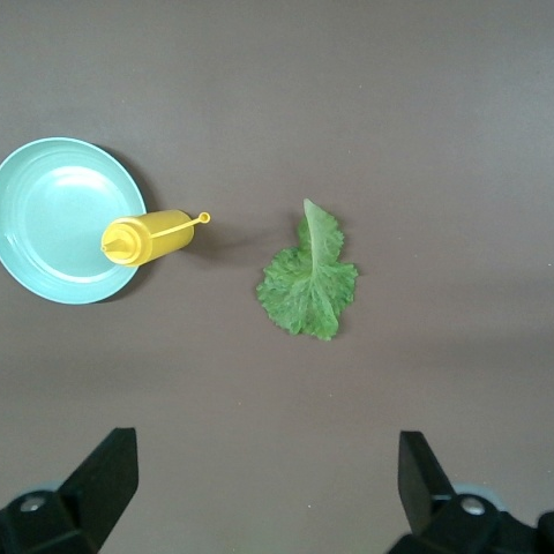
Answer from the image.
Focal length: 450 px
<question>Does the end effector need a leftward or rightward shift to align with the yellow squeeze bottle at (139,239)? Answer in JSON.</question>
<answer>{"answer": "left"}</answer>
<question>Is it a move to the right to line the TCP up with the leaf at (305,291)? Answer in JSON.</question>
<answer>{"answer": true}</answer>
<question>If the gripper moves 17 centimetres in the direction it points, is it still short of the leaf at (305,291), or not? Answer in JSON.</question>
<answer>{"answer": true}</answer>
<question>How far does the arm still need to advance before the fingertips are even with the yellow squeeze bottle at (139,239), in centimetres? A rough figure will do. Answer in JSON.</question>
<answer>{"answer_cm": 25}</answer>
